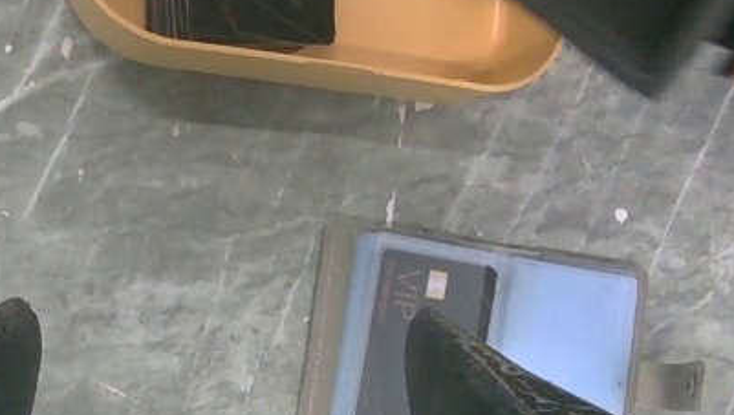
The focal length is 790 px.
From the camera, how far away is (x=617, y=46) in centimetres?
16.0

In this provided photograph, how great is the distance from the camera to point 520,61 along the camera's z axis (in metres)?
0.324

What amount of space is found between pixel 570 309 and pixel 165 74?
196 mm

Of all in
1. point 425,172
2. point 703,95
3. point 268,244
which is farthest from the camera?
point 703,95

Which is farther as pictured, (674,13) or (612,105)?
(612,105)

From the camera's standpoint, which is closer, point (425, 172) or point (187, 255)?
point (187, 255)

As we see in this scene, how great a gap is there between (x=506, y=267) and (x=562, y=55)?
0.102m

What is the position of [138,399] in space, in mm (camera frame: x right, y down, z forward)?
(-84, 70, 279)

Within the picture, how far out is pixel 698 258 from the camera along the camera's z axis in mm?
401

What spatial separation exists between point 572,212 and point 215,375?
176 millimetres

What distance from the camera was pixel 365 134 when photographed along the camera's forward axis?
0.323 meters

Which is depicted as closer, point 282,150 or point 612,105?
point 282,150

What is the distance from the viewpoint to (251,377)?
0.980 ft

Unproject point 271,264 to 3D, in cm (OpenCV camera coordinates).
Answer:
(-3.8, 2.2, 30.4)

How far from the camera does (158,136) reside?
0.285 meters

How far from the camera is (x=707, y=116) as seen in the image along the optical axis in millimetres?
406

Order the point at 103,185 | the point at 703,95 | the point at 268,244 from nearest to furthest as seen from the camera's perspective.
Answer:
the point at 103,185 < the point at 268,244 < the point at 703,95

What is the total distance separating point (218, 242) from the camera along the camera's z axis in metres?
0.295

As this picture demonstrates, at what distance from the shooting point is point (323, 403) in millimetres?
305

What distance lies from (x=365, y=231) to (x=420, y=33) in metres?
0.084

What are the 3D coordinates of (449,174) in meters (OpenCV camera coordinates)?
(0.033, -0.014, 0.341)

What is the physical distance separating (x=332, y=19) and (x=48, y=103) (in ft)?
0.346

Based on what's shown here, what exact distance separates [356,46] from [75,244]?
13.3 cm
